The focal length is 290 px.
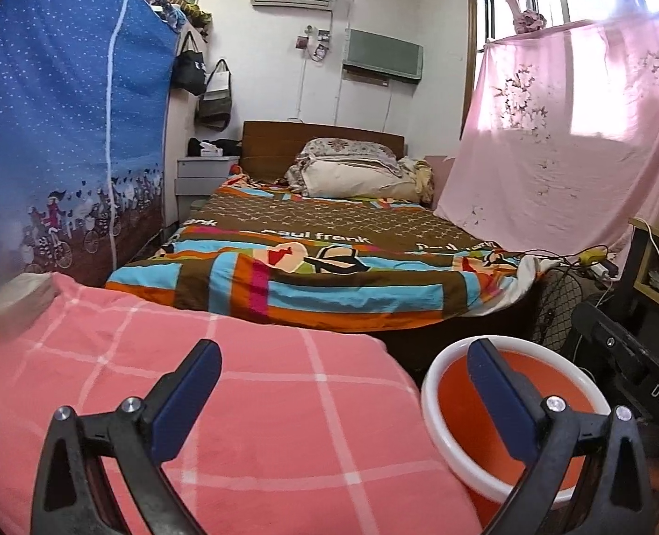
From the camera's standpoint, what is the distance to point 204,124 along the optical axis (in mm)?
2100

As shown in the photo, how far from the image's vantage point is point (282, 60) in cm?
203.1

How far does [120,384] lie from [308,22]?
9.440 feet

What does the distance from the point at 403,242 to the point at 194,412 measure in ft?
3.506

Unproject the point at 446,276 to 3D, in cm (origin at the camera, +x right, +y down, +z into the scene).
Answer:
(28.8, 2.3, 67.0)

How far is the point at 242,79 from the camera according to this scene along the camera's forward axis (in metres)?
2.051

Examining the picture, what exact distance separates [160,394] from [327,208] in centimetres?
153.9

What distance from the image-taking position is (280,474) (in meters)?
0.149

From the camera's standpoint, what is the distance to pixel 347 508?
13.1 cm

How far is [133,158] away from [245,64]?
5.143 feet

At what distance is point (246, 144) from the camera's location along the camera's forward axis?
2.183 metres

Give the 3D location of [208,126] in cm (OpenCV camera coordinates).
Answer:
(-106.9, -121.8, 213.0)

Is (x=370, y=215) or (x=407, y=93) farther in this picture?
(x=407, y=93)

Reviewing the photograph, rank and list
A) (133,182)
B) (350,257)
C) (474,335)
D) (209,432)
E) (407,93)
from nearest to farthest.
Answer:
(209,432) < (474,335) < (350,257) < (133,182) < (407,93)

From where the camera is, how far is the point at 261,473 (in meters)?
0.147

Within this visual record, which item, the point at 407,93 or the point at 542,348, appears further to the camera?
the point at 407,93

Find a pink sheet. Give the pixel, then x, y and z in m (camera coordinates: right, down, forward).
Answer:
[570,151], at (1.005, -0.482, 0.808)

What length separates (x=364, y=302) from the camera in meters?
0.606

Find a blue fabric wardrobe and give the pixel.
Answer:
[61,142]

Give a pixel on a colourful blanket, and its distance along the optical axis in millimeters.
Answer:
(327, 263), 683 millimeters
